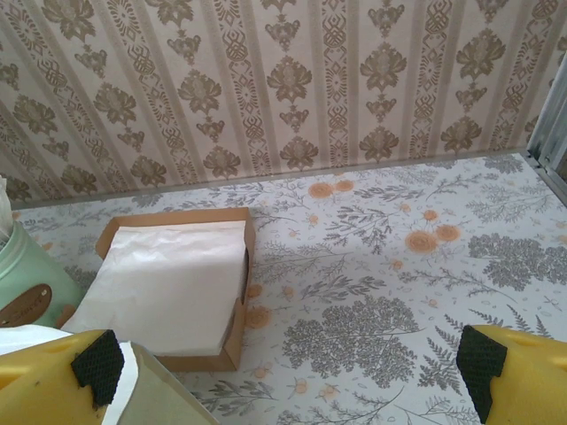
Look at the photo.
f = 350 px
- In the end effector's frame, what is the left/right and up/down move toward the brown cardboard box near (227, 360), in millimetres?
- Go 62 mm to the left and 224 mm down.
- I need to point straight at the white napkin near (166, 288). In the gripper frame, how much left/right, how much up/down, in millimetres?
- The in-plane displacement from the gripper axis to the white napkin near (166, 288) amounts to 146 mm to the left and 192 mm down.
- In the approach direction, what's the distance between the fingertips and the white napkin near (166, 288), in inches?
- Roughly 10.9 in ahead of the tips.
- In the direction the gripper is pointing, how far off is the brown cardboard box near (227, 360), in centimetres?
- Estimated 19.4 cm.
